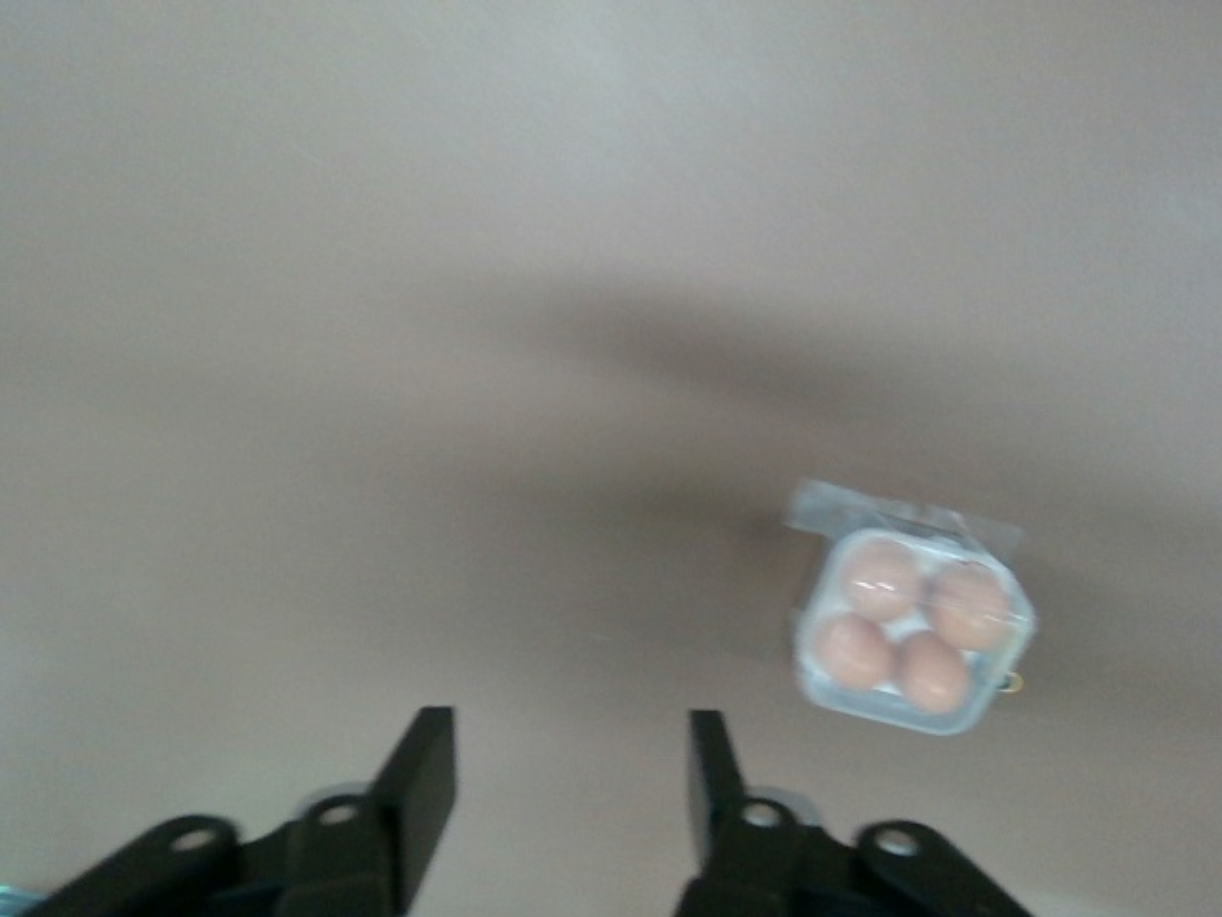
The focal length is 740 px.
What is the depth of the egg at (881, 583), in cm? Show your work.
Physical size ≈ 4.5 cm
Edges: (881, 537), (881, 621)
Size in pixels = 621 - 537 = 84 px
Depth = focal length * physical size / size in pixels = 740 * 4.5 / 84 = 39.6 cm
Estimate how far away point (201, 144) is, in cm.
36.3
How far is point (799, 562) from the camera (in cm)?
43.8
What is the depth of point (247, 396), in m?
0.41
